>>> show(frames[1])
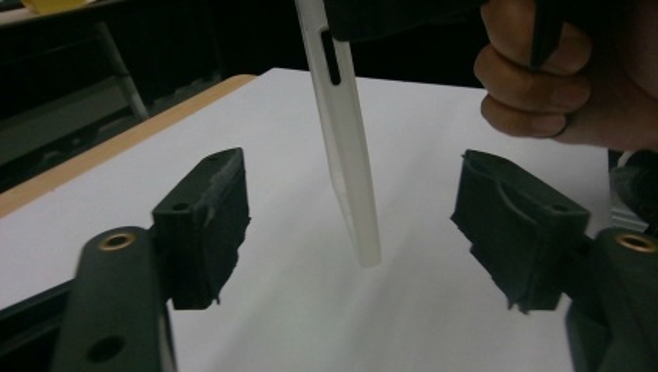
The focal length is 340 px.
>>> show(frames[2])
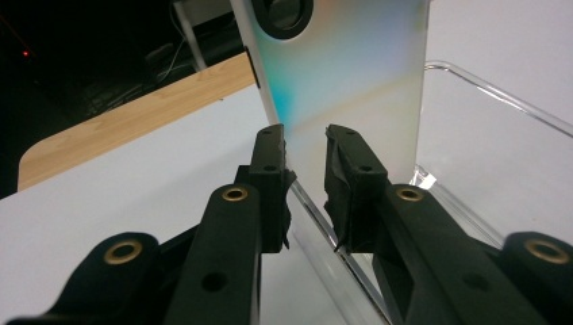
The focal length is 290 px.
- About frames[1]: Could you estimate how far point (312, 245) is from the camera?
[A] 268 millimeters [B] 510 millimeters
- A
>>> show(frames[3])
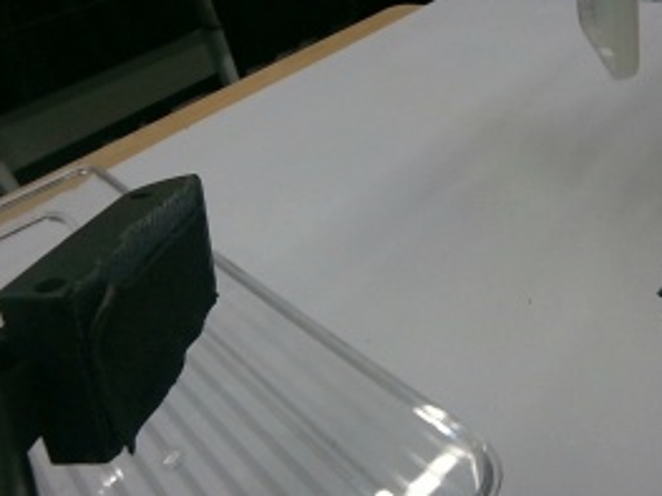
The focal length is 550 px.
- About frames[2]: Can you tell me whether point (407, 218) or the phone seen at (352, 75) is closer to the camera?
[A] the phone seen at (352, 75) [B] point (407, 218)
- B
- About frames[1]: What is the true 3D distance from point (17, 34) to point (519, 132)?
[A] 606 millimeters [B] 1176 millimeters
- B
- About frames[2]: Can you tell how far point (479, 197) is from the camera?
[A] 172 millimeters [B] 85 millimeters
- A
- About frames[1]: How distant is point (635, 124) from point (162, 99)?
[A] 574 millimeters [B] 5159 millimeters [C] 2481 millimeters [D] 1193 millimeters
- C
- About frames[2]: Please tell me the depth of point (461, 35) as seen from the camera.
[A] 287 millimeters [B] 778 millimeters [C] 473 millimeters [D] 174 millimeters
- A
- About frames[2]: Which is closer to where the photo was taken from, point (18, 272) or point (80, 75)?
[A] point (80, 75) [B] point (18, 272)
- B
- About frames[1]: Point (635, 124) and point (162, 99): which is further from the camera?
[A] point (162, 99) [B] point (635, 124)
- A
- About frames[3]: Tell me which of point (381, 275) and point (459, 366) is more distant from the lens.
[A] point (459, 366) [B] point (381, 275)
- B
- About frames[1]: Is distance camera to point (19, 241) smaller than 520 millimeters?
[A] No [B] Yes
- B
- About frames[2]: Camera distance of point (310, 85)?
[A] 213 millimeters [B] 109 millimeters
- B
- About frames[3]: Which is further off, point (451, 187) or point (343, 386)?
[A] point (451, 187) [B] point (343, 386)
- A
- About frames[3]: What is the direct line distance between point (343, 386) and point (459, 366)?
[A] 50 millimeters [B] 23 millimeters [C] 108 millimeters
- A
